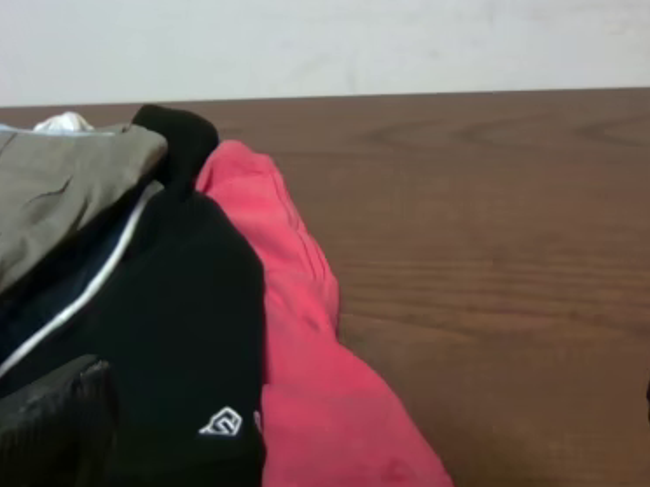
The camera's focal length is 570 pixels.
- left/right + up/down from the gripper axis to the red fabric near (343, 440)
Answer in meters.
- 0.018 m to the left, 0.140 m down
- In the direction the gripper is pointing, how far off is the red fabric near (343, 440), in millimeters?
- About 103 mm
